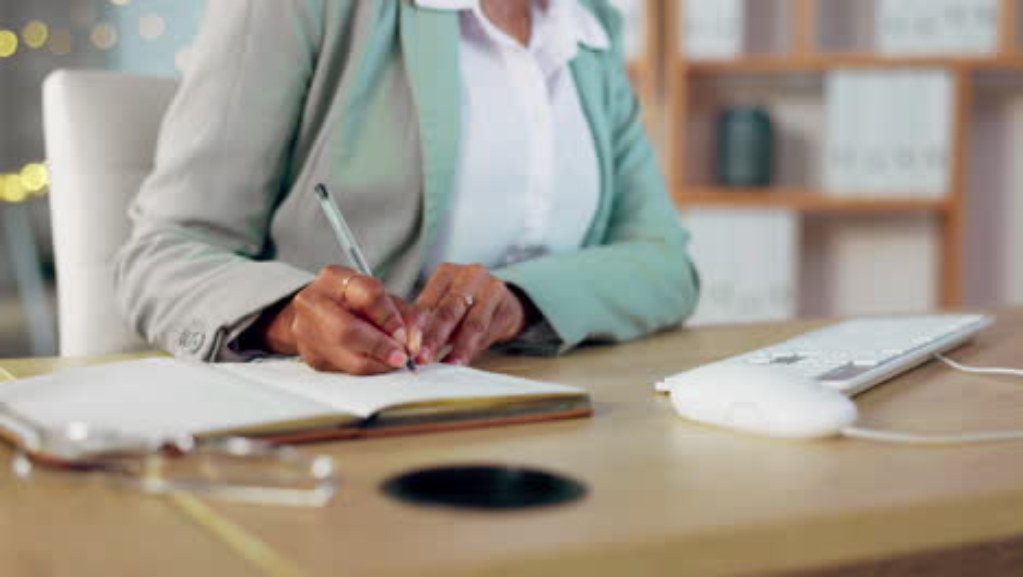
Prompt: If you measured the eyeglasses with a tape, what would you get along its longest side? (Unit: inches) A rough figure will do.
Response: 5 in

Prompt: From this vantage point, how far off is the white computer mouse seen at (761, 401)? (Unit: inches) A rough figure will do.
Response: 34 in

